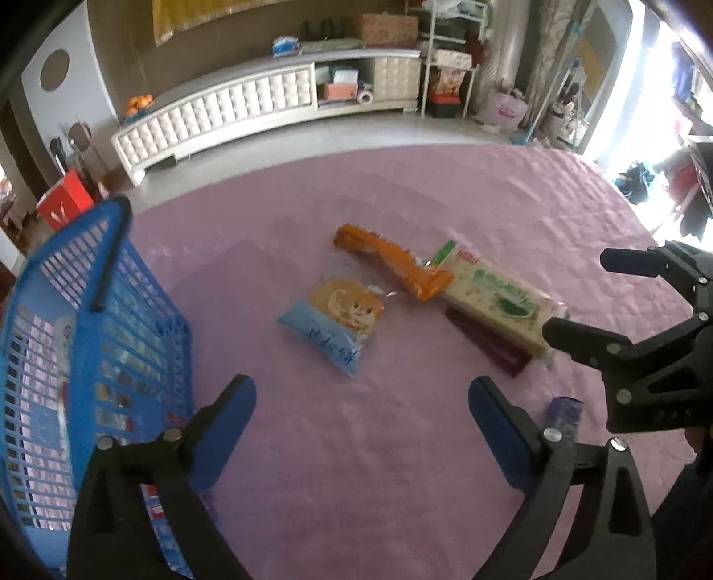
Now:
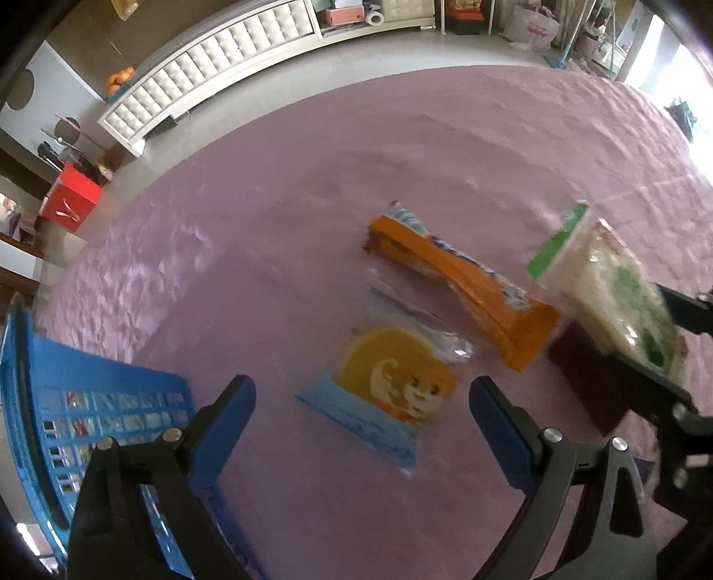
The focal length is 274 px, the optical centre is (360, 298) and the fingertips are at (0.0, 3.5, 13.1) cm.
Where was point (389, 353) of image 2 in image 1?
[340, 287]
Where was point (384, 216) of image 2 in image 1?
[347, 223]
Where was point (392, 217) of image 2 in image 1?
[352, 224]
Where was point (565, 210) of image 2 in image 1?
[469, 232]
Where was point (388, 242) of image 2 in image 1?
[348, 236]
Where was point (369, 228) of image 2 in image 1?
[338, 229]
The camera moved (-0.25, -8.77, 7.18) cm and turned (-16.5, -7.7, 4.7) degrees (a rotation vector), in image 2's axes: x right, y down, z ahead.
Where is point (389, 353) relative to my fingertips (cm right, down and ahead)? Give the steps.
In image 1: (340, 287)
Lens distortion: small
With the camera's turn undone = (340, 287) rotated by (16.5, 7.7, -4.7) degrees = (373, 205)
Shift in y = 205 − 353 = -148 px
Pixels from centre = 205 − 298 = -93 px
Depth = (focal length × move down − pixels from centre × move ahead) ÷ shift = (274 × (-8.77) − (-93) × 7.18) ÷ (-148) = (-2402.98 − (-667.74)) ÷ (-148) = -1735.24 ÷ (-148) = 11.7 cm
Right of the camera = (x − centre x) × depth ÷ focal length = (389 − 360) × 11.7 ÷ 274 = 1.2 cm
Down from the camera = (y − centre y) × depth ÷ focal length = (353 − 298) × 11.7 ÷ 274 = 2.3 cm
From the fingertips = (right, down, depth) − fingertips = (1.2, 2.3, 11.7) − (0.0, 3.5, 13.1) = (1.2, -1.2, -1.4) cm
Between the fingers? maybe
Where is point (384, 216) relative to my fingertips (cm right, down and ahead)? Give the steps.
In image 1: (347, 223)
Lens distortion: small
With the camera's turn undone = (347, 223) rotated by (16.5, 7.7, -4.7) degrees = (374, 128)
Shift in y = 128 − 216 = -88 px
Pixels from centre = 128 − 298 = -170 px
Depth = (focal length × move down − pixels from centre × move ahead) ÷ shift = (274 × (-8.77) − (-170) × 7.18) ÷ (-88) = (-2402.98 − (-1220.6)) ÷ (-88) = -1182.38 ÷ (-88) = 13.4 cm
Right of the camera ≈ 1.2 cm
Down from the camera ≈ -4.2 cm
From the fingertips = (right, down, depth) − fingertips = (1.2, -4.2, 13.4) − (0.0, 3.5, 13.1) = (1.2, -7.7, 0.3) cm
Between the fingers? no
